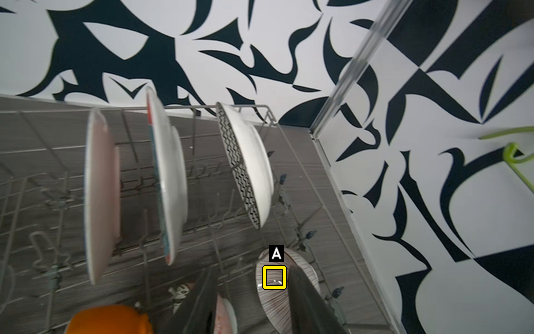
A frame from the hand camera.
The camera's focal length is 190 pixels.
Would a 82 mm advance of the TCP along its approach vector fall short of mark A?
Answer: yes
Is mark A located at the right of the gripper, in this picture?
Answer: yes
